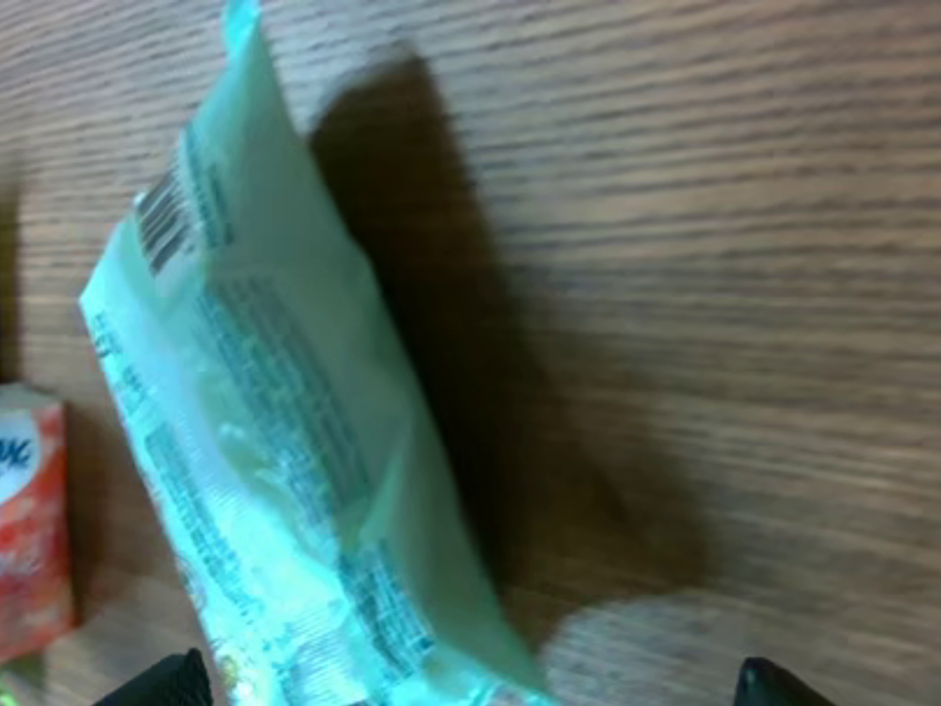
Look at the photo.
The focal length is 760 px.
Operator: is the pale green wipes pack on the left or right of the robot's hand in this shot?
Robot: left
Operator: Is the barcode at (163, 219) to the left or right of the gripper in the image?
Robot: left
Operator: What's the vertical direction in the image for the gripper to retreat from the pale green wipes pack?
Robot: down
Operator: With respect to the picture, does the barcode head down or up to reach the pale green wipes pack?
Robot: down
